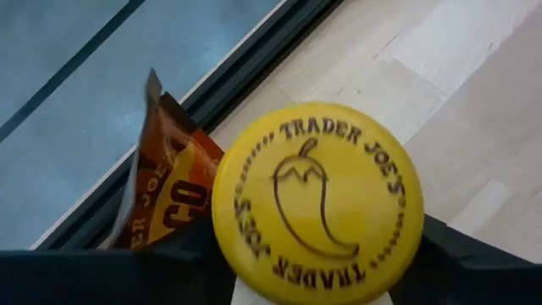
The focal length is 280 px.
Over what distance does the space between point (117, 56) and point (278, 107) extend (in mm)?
1419

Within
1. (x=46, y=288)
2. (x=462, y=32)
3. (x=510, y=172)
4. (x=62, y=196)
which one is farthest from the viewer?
(x=62, y=196)

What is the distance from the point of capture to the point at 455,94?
167 millimetres

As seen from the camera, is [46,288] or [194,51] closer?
[46,288]

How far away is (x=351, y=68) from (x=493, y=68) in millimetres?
85

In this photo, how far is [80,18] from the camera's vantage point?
4.590 feet

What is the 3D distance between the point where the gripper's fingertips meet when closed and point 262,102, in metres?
0.097

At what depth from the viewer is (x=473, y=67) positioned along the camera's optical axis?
6.65 inches

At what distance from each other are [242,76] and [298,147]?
0.412 ft

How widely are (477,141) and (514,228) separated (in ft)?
0.164

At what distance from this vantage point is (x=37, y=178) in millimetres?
1233

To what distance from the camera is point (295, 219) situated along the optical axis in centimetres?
6.1

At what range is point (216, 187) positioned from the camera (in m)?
0.066

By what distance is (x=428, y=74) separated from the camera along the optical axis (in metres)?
0.173

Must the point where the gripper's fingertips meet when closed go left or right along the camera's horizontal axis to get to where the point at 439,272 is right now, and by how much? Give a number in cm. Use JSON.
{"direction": "right", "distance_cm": 2.8}

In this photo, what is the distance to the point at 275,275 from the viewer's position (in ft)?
0.193

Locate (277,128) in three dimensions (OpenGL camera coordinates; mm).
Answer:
(1, 7, -67)

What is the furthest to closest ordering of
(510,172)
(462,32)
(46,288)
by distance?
1. (462,32)
2. (510,172)
3. (46,288)

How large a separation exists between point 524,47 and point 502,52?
12mm

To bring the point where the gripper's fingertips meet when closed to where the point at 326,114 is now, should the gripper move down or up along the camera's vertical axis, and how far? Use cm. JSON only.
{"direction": "up", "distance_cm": 2.9}

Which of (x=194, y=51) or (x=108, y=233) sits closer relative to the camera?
(x=108, y=233)

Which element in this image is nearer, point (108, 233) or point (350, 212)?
point (350, 212)

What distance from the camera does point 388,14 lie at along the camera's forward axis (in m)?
0.186

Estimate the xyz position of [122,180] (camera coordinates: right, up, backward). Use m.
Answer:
(-0.096, -0.016, -0.174)

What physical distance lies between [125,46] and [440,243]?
1.552 metres

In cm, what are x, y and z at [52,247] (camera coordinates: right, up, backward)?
(-14.0, -5.9, -17.2)

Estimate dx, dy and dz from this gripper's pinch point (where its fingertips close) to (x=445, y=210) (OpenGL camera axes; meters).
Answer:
(0.087, -0.012, -0.044)
